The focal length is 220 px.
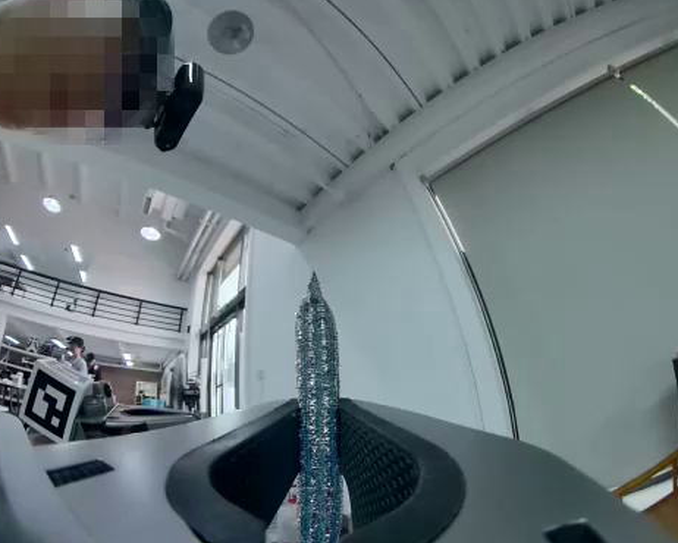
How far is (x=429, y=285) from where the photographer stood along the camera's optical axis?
3.968 ft

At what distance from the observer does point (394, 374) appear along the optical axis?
1.18 metres

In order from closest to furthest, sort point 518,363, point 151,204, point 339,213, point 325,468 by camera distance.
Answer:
point 325,468 → point 518,363 → point 339,213 → point 151,204

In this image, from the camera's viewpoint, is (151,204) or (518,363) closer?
(518,363)

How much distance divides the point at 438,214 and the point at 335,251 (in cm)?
84.4

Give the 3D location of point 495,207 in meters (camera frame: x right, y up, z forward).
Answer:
(0.957, 0.401, 1.200)

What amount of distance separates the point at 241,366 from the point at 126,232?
4.75 meters

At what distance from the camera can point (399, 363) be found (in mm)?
1179

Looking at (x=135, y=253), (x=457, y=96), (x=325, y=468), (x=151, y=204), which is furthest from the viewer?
(x=135, y=253)

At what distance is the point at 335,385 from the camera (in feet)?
0.31

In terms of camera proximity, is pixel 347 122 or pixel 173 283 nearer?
pixel 347 122

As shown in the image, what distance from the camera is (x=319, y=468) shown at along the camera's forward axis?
3.15 inches

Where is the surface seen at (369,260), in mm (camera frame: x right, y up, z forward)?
(211, 78, 1557)

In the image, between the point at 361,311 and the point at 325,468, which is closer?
the point at 325,468

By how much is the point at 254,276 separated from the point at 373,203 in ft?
5.95

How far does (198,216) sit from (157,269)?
6.688 feet

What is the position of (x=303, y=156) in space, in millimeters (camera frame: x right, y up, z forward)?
(-279, 921, 1662)

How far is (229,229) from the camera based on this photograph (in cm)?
436.4

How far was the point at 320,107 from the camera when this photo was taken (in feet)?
4.40

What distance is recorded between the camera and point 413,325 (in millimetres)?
1202

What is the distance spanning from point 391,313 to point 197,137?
179.0 cm

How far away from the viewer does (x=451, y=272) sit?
1123 millimetres

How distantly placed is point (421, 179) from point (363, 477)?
1.66 m
